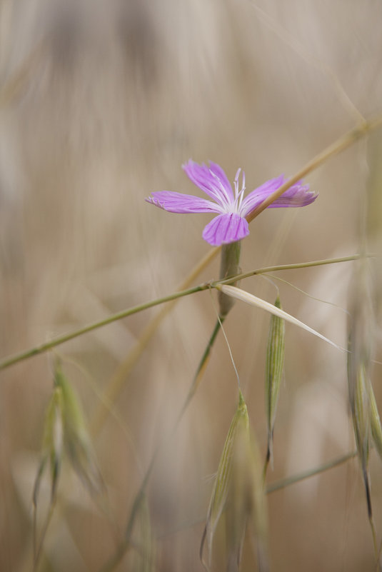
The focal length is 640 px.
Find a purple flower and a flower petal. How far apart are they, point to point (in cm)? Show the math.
Purple flower: at (227, 201), depth: about 9.9 cm
Flower petal: at (182, 203), depth: about 9.3 cm
Gap across the image: about 0.7 cm
Depth gap = 9.9 - 9.3 = 0.6 cm
Straight-line distance = sqrt(gap across the image^2 + depth gap^2) = sqrt(0.7^2 + 0.6^2) = 0.9 cm
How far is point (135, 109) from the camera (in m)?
0.12
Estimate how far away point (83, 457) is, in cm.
10.6
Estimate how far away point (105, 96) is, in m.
0.12
